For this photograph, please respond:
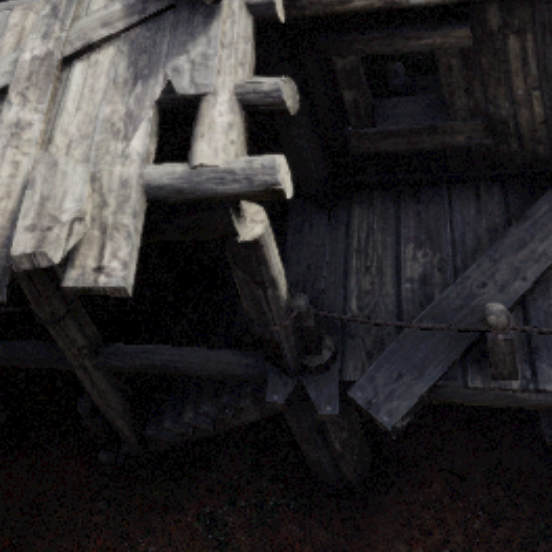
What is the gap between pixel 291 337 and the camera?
6.55m

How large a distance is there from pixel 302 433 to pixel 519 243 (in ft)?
9.37

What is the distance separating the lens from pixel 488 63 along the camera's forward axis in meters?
6.68

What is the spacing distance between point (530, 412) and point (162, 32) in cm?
624

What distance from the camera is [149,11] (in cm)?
574

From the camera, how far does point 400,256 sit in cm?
745

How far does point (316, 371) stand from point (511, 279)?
198 centimetres

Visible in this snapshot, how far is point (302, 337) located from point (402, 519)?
3.02 metres

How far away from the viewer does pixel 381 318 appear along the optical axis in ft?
23.3

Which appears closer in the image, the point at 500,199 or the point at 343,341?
the point at 343,341

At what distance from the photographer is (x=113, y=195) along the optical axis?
4968 millimetres

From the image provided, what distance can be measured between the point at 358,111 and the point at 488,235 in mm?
1740

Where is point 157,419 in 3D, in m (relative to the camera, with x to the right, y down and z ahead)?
(-1.48, 1.67, 8.52)

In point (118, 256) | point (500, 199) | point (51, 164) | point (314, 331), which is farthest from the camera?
point (500, 199)

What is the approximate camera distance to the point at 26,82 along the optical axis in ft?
18.5

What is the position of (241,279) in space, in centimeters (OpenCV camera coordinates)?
(-33, -1, 601)

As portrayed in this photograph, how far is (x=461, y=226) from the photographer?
7508 mm

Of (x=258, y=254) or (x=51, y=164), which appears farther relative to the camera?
(x=258, y=254)

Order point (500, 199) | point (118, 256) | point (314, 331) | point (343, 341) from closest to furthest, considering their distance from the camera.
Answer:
point (118, 256) < point (314, 331) < point (343, 341) < point (500, 199)

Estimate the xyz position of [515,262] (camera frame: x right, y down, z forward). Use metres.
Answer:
(2.14, -0.22, 7.05)

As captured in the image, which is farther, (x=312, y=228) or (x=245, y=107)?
(x=312, y=228)

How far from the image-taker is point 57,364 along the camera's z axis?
7654mm

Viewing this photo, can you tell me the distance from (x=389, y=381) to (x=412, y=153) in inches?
97.8
